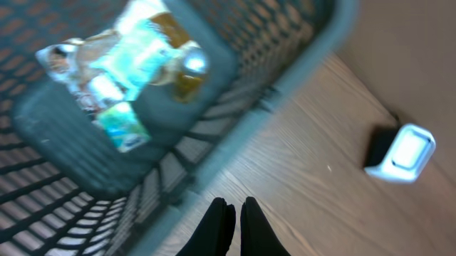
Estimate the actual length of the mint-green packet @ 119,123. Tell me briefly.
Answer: The maximum extent of the mint-green packet @ 119,123 is roughly 7.2 cm.
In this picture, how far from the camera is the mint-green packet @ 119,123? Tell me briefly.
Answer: Measured from the camera, the mint-green packet @ 119,123 is 36.0 cm away.
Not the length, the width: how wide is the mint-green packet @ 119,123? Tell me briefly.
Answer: The real width of the mint-green packet @ 119,123 is roughly 5.1 cm.
